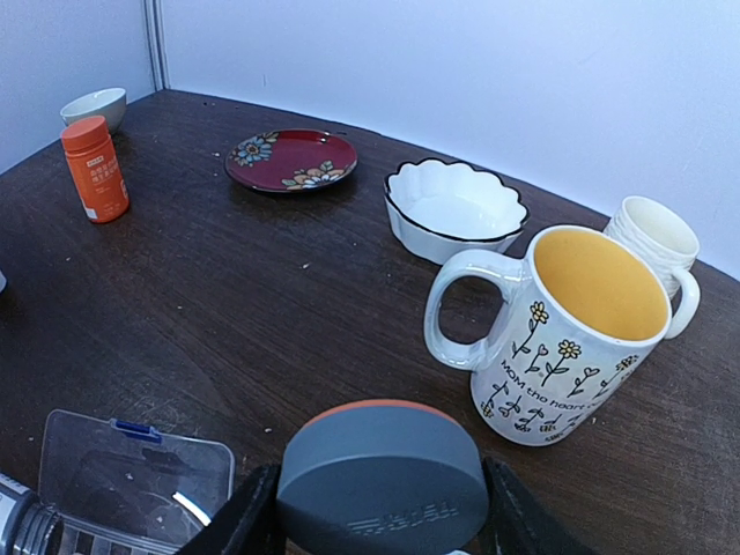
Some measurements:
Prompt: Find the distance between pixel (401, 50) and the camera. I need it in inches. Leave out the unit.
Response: 19.2

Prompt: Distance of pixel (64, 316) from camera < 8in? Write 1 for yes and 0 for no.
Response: 0

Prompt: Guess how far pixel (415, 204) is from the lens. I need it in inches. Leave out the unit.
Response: 15.9

